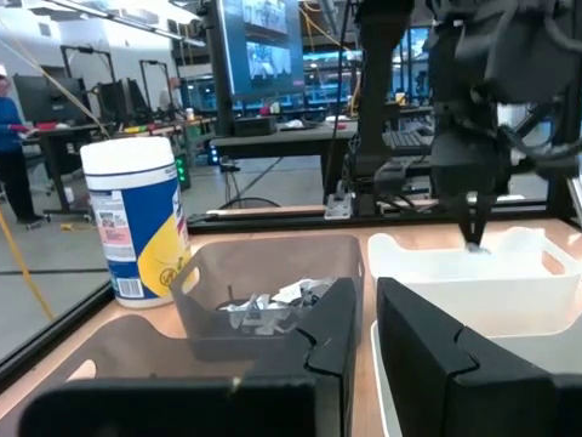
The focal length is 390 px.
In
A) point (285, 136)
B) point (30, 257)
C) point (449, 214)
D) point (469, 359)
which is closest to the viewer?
point (469, 359)

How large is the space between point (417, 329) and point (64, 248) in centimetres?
421.6

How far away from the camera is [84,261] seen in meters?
3.370

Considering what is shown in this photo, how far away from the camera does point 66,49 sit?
4.861 meters

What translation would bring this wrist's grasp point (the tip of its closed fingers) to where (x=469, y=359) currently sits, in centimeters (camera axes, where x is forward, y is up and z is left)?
(-4.9, -0.2, -0.8)

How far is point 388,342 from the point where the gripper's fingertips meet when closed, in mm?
22

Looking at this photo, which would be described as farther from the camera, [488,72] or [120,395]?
[488,72]

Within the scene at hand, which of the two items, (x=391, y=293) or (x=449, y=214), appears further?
(x=449, y=214)

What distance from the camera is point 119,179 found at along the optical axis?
46.8 centimetres

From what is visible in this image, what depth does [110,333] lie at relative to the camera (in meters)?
0.331

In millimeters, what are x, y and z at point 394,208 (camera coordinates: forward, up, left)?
(795, 21, -214)

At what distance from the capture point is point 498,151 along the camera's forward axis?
1.048ft

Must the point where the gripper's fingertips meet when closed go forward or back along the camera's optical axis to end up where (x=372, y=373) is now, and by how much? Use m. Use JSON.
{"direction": "forward", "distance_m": 0.244}

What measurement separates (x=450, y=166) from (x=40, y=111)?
18.037 feet

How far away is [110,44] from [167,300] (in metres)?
5.517

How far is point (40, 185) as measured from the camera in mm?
5171

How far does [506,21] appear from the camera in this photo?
247mm

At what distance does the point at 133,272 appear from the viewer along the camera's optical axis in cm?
50.9

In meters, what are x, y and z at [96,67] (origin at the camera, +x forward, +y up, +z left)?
(5.045, 1.857, 2.382)

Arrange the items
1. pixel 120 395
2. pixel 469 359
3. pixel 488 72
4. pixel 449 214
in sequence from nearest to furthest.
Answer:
pixel 120 395, pixel 469 359, pixel 488 72, pixel 449 214

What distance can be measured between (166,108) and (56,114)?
122.7cm

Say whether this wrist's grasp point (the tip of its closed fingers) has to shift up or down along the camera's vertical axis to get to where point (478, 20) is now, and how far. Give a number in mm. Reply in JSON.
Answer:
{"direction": "up", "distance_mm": 167}

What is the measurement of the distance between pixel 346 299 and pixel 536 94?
258 mm

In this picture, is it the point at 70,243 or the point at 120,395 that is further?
the point at 70,243

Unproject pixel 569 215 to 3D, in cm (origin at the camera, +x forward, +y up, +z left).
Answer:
(67.5, 0.6, -51.2)

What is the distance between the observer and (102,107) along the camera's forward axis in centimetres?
461.2

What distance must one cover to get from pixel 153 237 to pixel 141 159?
9.5cm
